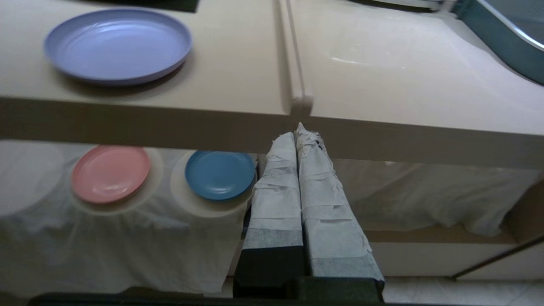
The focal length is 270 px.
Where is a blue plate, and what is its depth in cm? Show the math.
Position in the image: (219, 171)
Edge pixels: (185, 174), (253, 176)
Apparent size = √((253 - 185)² + (176 - 174)²) = 68 px
Actual size ≈ 19.2 cm
Distance = focal length × actual size / apparent size = 270 × 19.2 / 68 = 76.2 cm
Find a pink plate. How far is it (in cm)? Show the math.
Position in the image: (110, 171)
Edge pixels: (72, 173), (146, 176)
Apparent size = √((146 - 72)² + (176 - 173)²) = 74 px
Actual size ≈ 19.8 cm
Distance = focal length × actual size / apparent size = 270 × 19.8 / 74 = 72.2 cm
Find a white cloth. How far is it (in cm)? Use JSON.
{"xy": [72, 251], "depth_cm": 75.5}
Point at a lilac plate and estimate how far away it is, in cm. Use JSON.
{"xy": [114, 47], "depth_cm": 42.4}
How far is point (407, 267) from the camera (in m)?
1.080
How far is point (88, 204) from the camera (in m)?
0.704
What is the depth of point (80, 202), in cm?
70.3
